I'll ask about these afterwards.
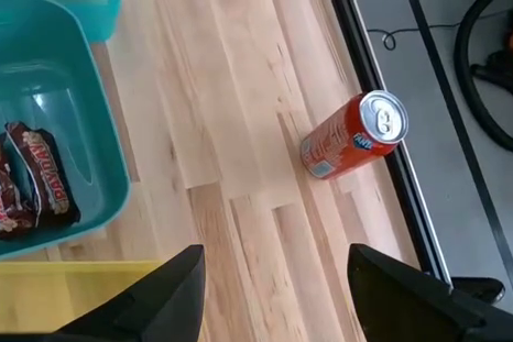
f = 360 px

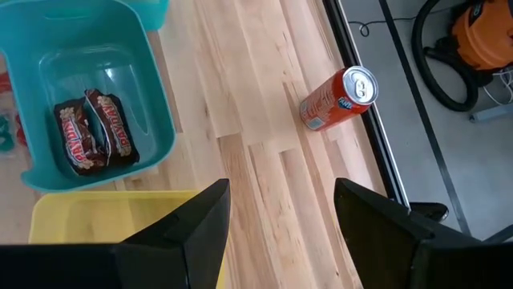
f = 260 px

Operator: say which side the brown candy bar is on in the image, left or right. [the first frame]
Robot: left
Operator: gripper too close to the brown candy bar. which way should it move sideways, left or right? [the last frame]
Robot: right
